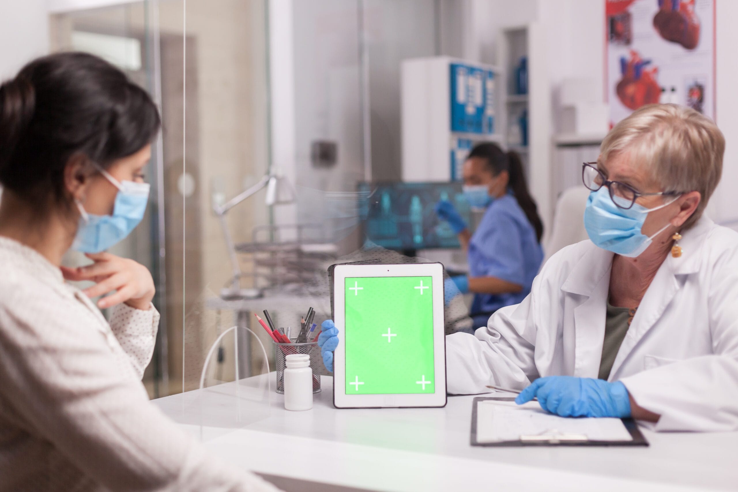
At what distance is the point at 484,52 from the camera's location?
15.4 feet

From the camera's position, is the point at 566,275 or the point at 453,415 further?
the point at 566,275

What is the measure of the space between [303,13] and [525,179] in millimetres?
1571

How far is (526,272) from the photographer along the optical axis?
101 inches

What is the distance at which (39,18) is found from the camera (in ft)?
6.56

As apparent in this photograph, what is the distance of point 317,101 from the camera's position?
153 inches

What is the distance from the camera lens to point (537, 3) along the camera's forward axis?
431 cm

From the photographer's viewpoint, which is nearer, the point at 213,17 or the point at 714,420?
the point at 714,420

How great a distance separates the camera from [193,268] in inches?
107

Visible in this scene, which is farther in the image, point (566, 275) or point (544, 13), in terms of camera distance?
point (544, 13)

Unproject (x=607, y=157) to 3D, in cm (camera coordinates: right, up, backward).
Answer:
(45, 17, -126)

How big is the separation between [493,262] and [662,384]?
1614 mm

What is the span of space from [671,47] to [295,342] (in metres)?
2.09

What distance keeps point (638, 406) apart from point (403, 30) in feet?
12.3

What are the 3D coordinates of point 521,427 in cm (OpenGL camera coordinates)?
(23, -28, -102)

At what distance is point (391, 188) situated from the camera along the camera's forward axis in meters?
3.43

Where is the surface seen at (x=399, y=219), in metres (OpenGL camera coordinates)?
(0.15, 0.13, -3.39)

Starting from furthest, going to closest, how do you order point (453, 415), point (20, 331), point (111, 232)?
1. point (453, 415)
2. point (111, 232)
3. point (20, 331)

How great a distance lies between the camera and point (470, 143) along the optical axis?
431 cm

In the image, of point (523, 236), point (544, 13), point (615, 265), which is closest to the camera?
point (615, 265)

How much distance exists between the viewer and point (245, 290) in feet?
7.41

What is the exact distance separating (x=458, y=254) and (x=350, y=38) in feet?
4.94

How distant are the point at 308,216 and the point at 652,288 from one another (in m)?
2.57
